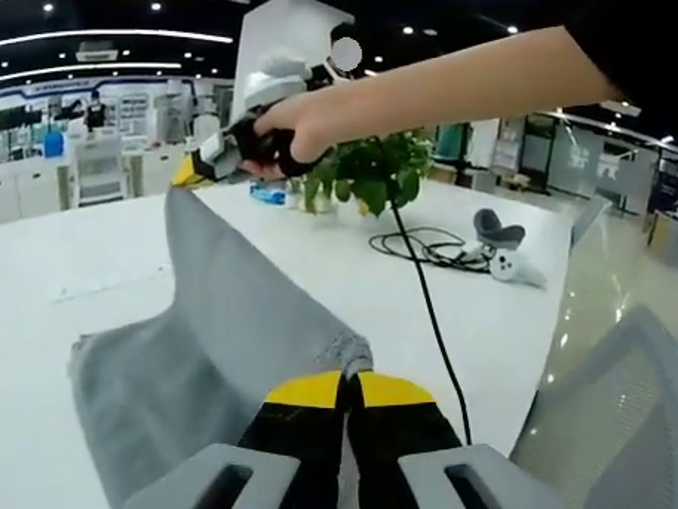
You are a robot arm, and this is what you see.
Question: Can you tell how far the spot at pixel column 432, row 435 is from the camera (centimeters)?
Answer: 7.1cm

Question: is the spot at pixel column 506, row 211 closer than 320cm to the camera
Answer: yes

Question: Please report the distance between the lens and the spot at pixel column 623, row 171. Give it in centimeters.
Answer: 407.9cm

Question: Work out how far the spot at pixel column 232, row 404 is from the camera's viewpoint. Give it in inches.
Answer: 11.1in

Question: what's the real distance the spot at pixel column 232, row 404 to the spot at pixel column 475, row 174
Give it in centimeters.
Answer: 327.6cm

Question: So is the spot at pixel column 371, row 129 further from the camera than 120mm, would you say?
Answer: yes

